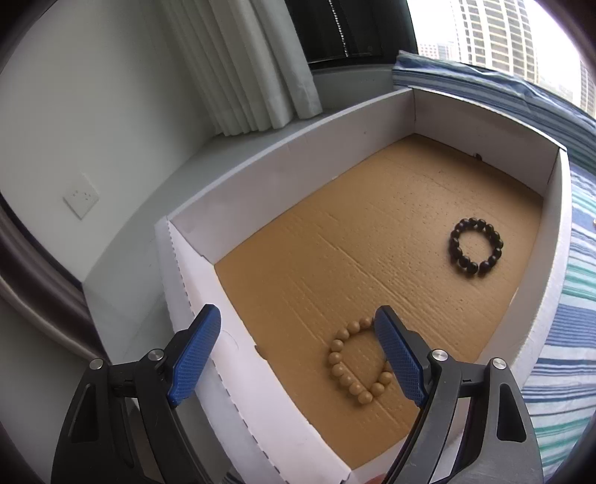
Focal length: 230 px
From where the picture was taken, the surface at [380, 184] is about 12 in away.
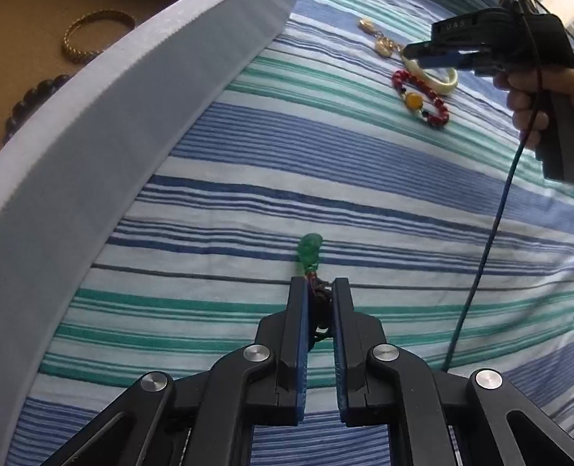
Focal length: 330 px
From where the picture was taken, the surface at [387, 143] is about 11 in away.
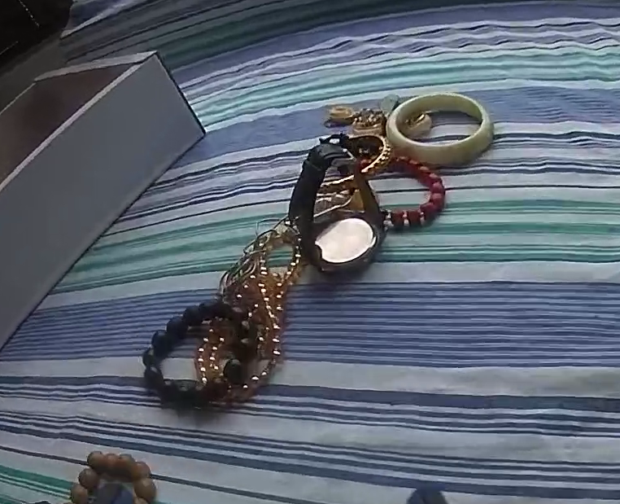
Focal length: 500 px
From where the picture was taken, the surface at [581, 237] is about 10 in away.
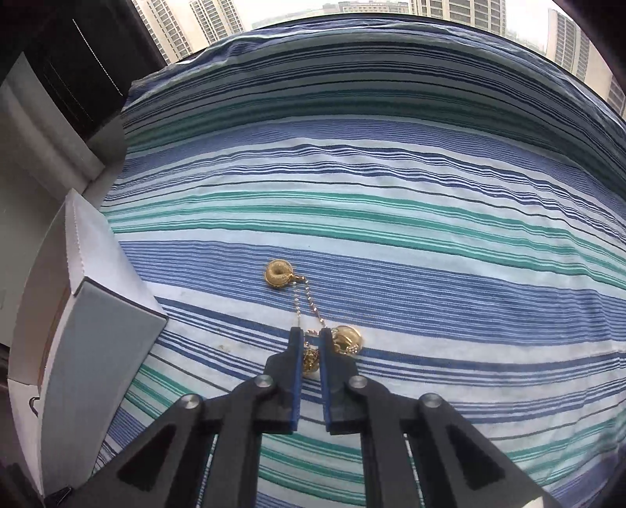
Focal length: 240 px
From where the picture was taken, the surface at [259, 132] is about 12 in away.
